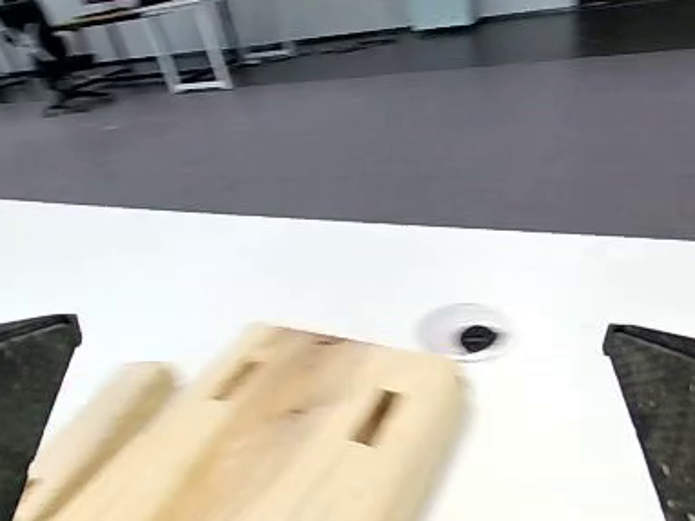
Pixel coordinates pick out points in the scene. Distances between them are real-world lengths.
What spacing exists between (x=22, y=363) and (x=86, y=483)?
0.779ft

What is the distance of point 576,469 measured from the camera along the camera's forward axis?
0.775ft

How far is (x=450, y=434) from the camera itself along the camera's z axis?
258 millimetres

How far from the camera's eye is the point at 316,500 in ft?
0.755

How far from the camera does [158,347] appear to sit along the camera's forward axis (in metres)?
0.386

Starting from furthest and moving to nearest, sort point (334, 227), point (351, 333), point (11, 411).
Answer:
point (334, 227) > point (351, 333) > point (11, 411)

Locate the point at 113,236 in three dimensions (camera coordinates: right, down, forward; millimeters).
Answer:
(-244, -24, 577)

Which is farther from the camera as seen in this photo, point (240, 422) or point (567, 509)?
point (240, 422)

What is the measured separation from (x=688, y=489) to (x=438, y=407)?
0.642ft

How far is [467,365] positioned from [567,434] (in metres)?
0.070

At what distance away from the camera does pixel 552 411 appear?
27.0 cm

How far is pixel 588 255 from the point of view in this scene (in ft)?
1.276

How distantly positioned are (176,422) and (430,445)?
14.2cm

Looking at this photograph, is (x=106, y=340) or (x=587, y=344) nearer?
(x=587, y=344)

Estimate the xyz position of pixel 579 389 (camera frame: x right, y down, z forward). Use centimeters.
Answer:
(11.9, 6.6, 28.0)

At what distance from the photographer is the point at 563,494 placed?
226 mm

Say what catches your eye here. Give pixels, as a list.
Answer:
- swivel chair [40, 26]

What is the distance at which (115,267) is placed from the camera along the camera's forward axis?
1.687 feet
